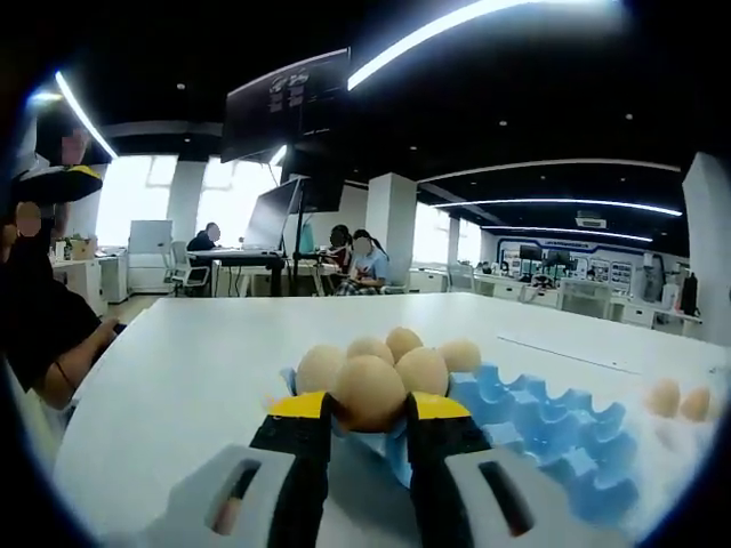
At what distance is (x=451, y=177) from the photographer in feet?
13.948

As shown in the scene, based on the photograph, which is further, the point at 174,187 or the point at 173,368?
the point at 174,187

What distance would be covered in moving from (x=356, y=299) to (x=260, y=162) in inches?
174.36

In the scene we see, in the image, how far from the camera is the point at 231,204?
3.820 metres

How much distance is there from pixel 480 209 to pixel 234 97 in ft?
18.481

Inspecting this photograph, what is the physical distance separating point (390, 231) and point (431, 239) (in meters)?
1.422

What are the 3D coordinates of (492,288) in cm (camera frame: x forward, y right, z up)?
(265.5, 149.9, -6.2)

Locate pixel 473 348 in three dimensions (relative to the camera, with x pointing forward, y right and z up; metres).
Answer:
(0.181, 0.086, -0.054)

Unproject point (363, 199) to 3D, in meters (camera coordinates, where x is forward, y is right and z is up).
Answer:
(5.240, -0.126, 1.909)

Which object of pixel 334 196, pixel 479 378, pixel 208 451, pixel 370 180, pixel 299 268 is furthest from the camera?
pixel 370 180

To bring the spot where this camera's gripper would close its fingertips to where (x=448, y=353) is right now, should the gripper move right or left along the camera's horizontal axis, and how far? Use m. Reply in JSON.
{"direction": "right", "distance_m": 0.050}

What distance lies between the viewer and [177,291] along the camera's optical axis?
2753 mm

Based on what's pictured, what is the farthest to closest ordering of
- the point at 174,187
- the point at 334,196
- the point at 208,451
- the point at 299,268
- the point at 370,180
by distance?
the point at 370,180
the point at 174,187
the point at 299,268
the point at 334,196
the point at 208,451

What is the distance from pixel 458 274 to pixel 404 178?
251.6 cm

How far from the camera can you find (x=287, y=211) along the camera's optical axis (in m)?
0.674

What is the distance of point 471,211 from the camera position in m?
5.342

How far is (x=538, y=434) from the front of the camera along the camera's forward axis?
9.5cm

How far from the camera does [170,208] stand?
124.12 inches

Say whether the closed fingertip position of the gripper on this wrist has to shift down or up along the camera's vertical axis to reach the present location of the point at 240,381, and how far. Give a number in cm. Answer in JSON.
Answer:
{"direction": "down", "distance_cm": 3.9}

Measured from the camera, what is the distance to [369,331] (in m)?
0.403

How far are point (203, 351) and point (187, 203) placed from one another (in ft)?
15.415

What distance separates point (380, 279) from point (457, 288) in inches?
49.26

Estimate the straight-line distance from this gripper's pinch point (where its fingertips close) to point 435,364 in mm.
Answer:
40

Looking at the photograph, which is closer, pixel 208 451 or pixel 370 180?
pixel 208 451

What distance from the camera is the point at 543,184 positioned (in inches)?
133.55

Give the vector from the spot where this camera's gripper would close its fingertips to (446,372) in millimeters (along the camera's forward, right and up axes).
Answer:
(24, 41, -6)

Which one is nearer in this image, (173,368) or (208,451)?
(208,451)
